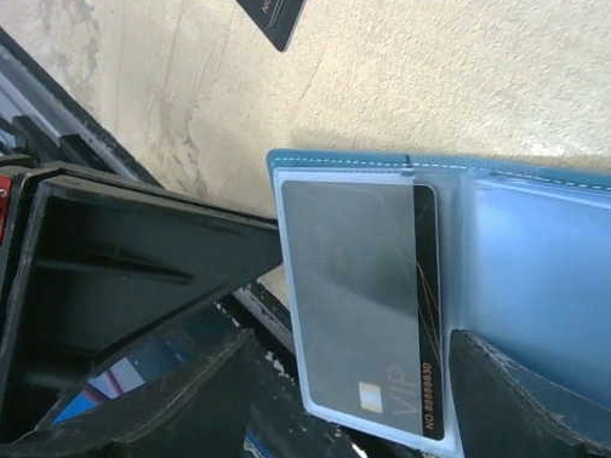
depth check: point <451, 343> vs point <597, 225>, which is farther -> Point <451, 343>
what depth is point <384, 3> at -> 0.150 m
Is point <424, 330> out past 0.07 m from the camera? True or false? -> True
